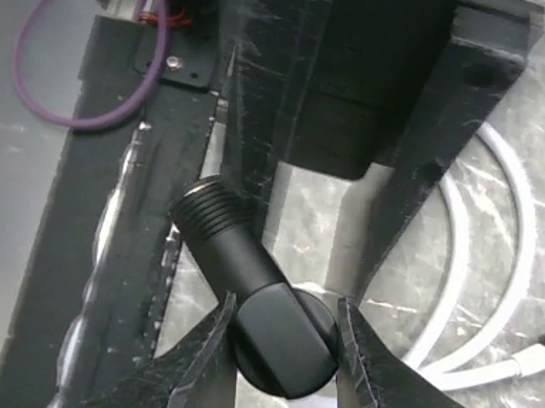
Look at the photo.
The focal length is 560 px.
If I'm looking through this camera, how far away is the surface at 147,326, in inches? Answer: 18.3 in
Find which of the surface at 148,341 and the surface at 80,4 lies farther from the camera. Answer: The surface at 80,4
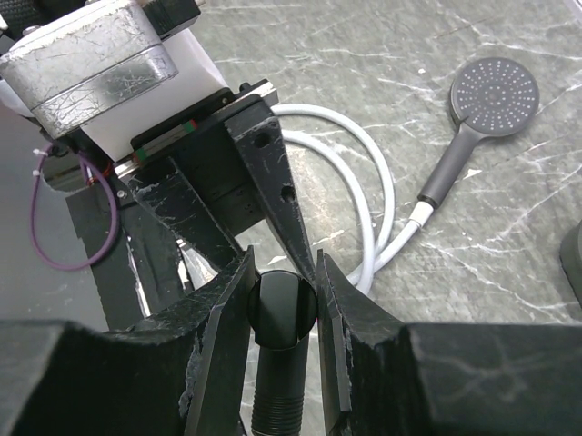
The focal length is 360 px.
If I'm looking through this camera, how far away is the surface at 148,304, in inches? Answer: 18.4 in
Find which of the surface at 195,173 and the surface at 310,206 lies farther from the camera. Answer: The surface at 310,206
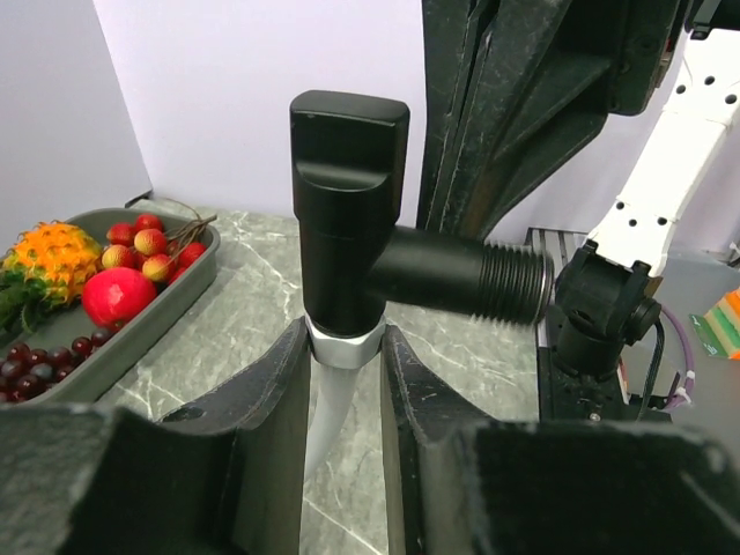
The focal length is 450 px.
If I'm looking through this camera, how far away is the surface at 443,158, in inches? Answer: 4.7 in
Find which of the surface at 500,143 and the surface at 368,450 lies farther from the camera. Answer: The surface at 368,450
